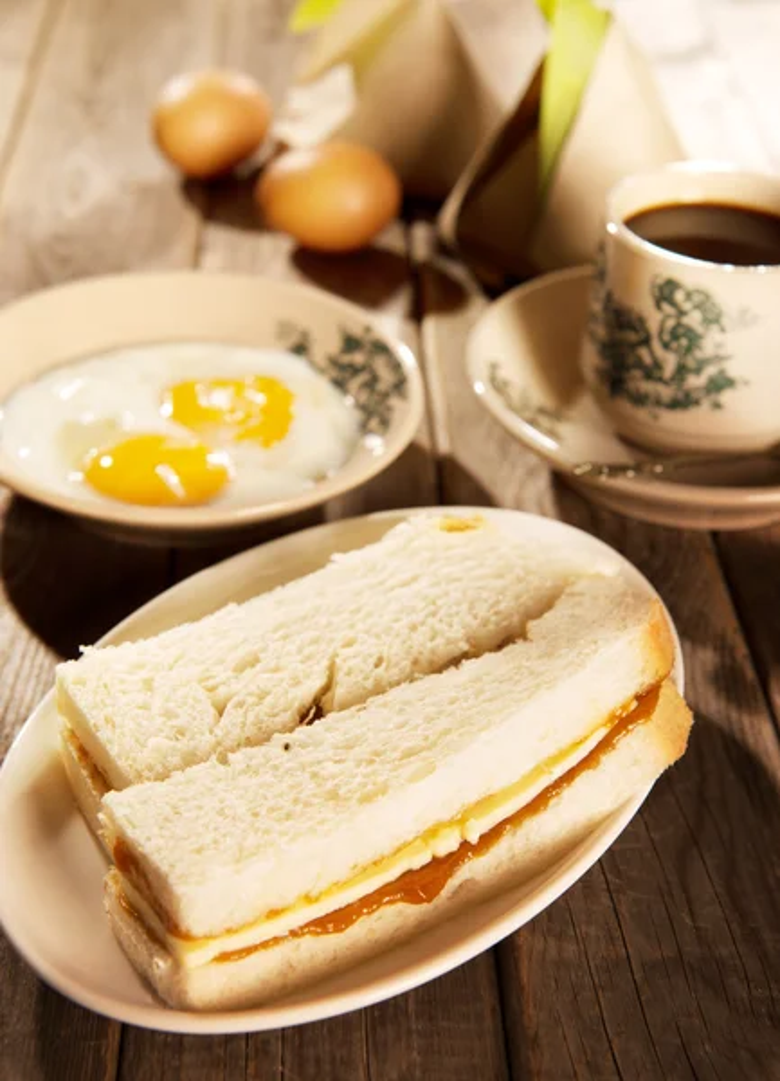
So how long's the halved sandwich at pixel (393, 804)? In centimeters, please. 12.1 centimeters
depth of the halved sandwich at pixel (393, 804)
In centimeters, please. 33.4 centimeters
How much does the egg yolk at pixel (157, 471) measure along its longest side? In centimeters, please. 3.6 centimeters
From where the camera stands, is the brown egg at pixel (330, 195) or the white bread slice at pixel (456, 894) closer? The white bread slice
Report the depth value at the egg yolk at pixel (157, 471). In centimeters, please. 42.7 centimeters
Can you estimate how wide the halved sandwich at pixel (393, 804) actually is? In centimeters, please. 4.4 centimeters
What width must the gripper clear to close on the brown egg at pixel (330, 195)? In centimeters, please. 4.6 centimeters
